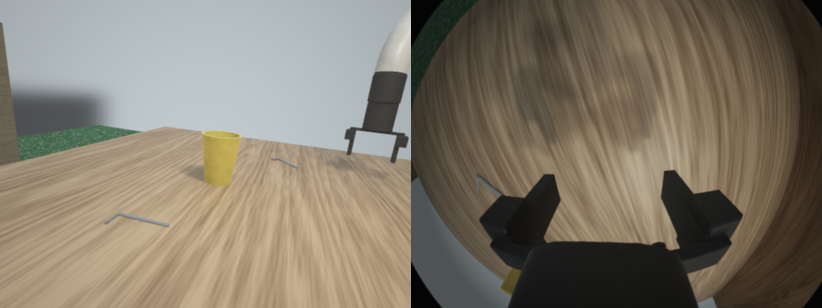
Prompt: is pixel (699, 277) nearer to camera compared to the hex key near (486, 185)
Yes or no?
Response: no

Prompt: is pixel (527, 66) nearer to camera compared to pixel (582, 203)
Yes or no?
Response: yes

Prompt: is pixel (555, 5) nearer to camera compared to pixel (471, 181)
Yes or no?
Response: yes

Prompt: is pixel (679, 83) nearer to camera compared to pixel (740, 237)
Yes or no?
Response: yes

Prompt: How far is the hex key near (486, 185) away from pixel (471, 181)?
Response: Roughly 5.2cm.

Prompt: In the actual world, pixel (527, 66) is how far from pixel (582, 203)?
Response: Close to 16.3cm.

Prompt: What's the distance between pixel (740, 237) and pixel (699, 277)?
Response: They're about 21.2cm apart.

